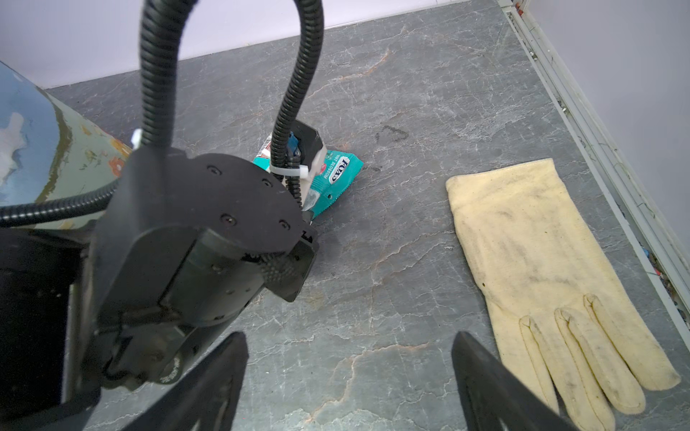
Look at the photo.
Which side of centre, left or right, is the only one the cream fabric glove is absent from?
Left
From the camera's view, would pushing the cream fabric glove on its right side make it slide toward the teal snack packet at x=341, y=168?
Yes
